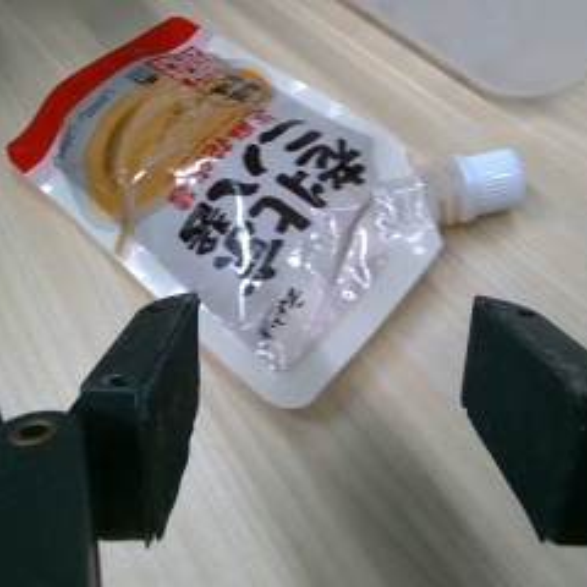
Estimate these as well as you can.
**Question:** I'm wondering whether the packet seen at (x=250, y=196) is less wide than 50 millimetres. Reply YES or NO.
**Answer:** NO

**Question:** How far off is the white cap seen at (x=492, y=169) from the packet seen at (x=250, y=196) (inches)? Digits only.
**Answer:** 2.8

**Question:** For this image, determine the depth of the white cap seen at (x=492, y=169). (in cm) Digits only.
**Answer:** 15.6

